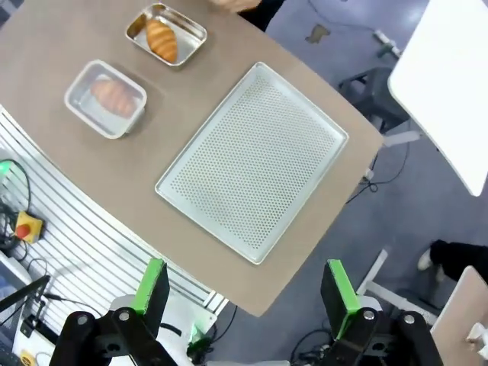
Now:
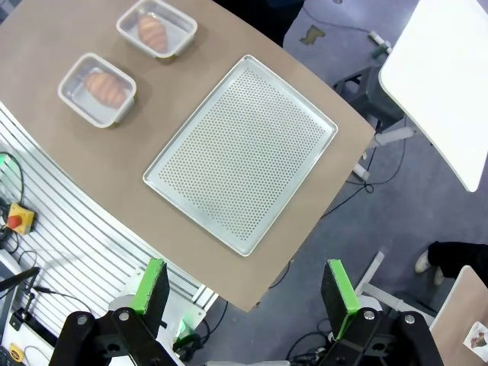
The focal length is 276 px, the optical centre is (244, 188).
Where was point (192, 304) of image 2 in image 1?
[203, 309]
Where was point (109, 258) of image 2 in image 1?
[120, 265]
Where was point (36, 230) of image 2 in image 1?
[44, 238]
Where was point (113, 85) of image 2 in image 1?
[123, 94]
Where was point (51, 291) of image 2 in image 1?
[62, 298]
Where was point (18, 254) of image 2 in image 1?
[27, 261]
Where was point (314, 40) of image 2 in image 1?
[319, 39]
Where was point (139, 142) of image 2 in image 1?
[151, 152]
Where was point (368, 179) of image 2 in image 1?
[372, 178]
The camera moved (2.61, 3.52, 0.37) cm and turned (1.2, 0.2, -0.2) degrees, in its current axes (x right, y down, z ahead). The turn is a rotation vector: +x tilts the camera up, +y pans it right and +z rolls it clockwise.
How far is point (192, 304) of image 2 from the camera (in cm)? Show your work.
Same point in image 1: (203, 309)
Lens distortion: too large to triangulate
Depth by eye ≈ 74.4 cm
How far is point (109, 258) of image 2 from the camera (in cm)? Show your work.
Same point in image 1: (120, 265)
Lens distortion: too large to triangulate
Depth by eye ≈ 71.8 cm
